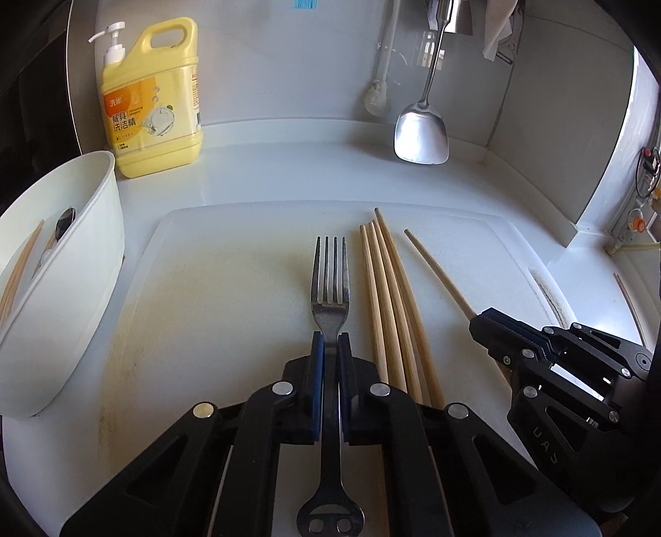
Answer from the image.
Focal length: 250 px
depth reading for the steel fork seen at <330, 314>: 14 centimetres
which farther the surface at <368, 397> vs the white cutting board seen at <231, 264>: The white cutting board seen at <231, 264>
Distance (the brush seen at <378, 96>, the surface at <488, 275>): 31 centimetres
